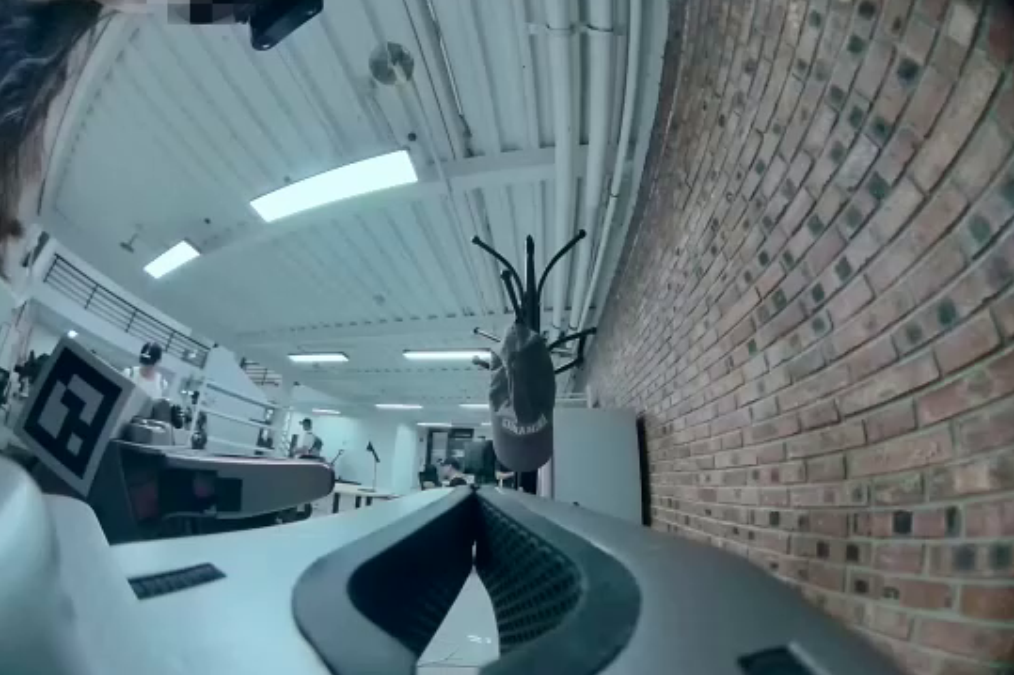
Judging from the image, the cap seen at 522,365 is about 29 centimeters long.
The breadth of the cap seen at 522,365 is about 12 centimeters.
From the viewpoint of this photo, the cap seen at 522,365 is 50 centimeters away.
